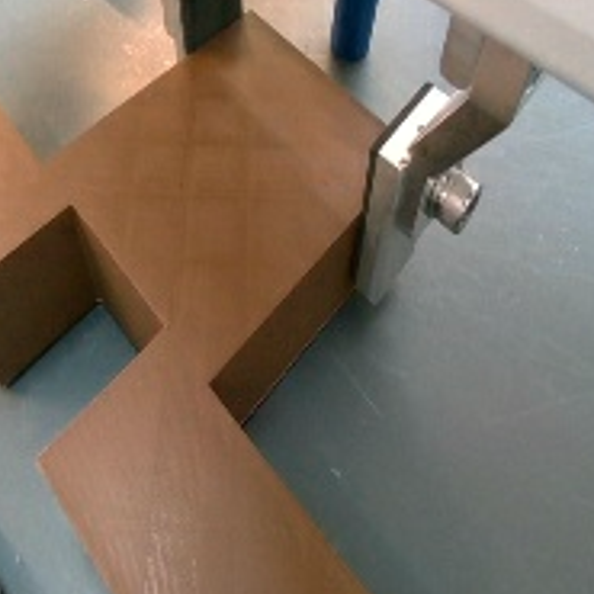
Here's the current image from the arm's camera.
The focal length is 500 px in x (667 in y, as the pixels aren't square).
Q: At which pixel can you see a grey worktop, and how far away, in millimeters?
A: (553, 486), 130 mm
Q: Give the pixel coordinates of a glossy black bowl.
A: I'd need a view that shows the glossy black bowl, and this one doesn't.
